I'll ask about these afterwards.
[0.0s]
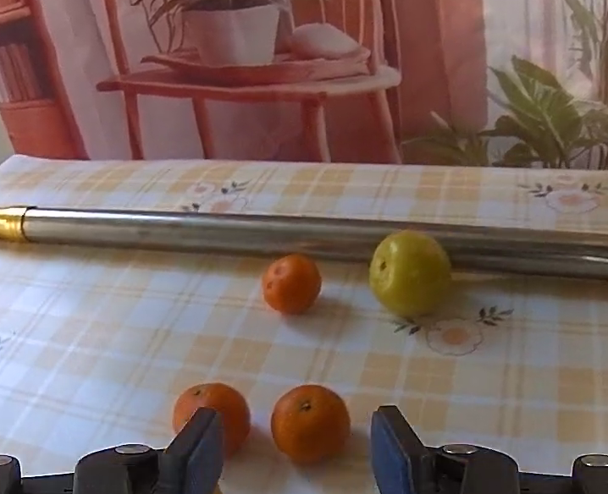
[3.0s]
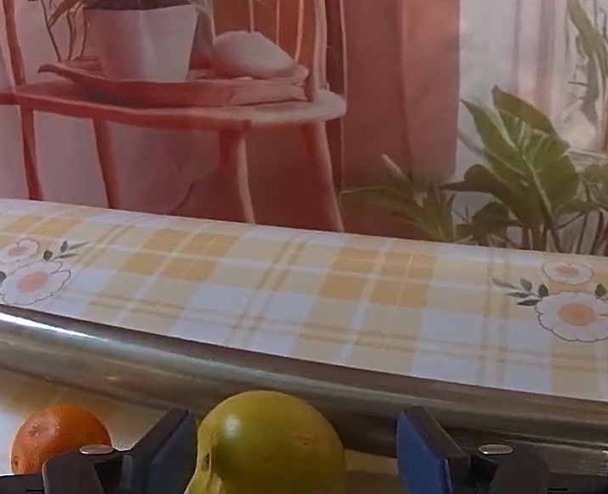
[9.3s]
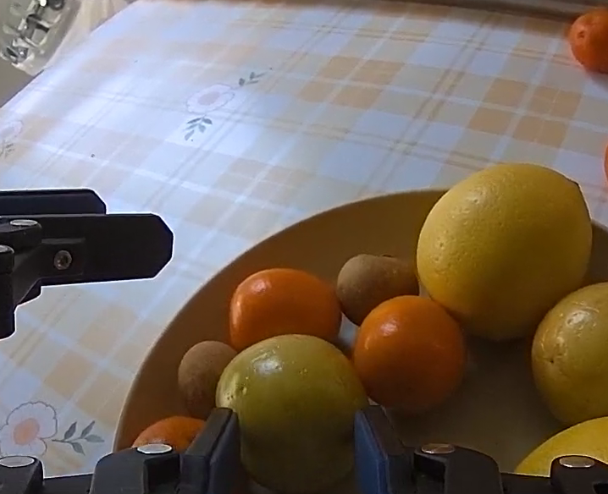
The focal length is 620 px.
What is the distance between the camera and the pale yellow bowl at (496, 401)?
19.8 cm
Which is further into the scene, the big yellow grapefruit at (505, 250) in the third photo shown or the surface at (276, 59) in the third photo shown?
the surface at (276, 59) in the third photo shown
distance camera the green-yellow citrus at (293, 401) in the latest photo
13.1 cm
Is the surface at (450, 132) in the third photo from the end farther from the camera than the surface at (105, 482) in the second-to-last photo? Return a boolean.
true
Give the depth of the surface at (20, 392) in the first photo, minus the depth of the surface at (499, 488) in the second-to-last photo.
27.9 cm
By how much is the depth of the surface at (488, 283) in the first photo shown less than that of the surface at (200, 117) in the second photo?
28.4 cm
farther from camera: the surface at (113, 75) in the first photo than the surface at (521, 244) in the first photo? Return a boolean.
true
